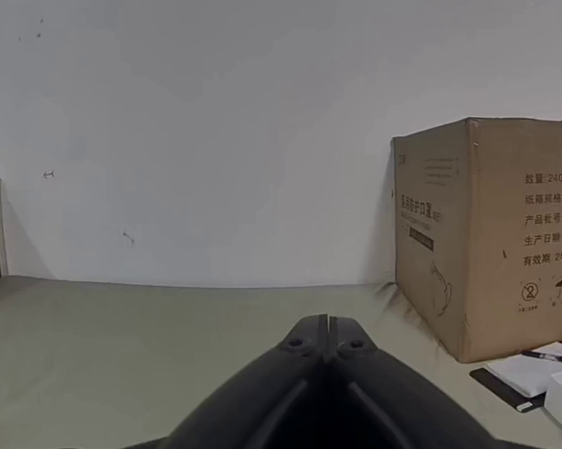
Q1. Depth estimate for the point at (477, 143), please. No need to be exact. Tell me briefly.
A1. The depth of the point at (477, 143) is 64 cm.

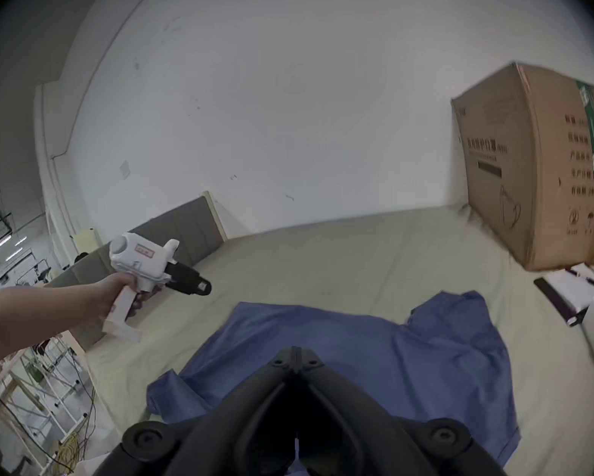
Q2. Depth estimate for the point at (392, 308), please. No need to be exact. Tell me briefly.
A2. The depth of the point at (392, 308) is 41 cm.

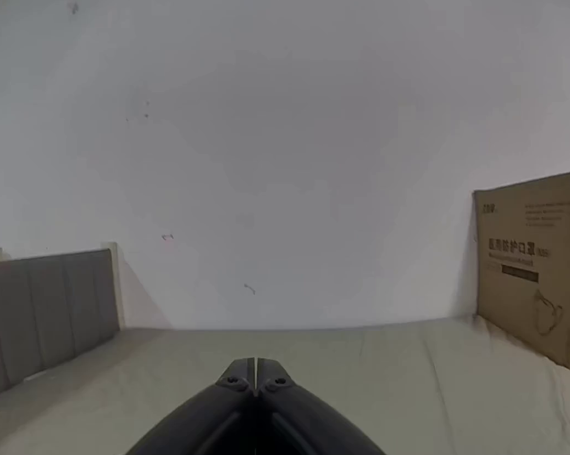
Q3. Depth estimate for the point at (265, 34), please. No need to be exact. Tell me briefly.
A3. The depth of the point at (265, 34) is 119 cm.

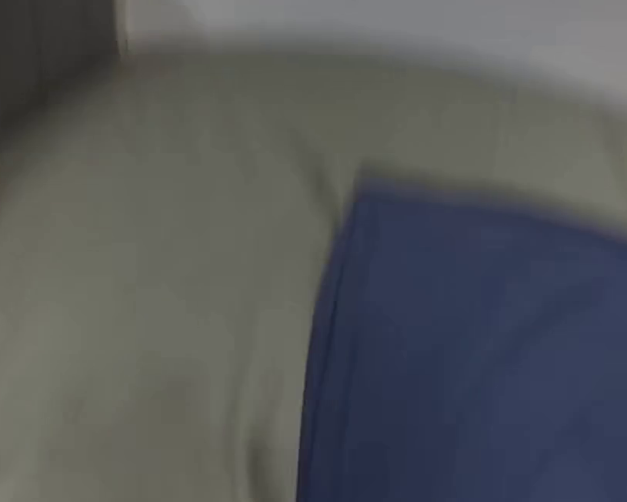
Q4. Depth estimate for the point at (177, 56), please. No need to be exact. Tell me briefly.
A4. The depth of the point at (177, 56) is 73 cm.

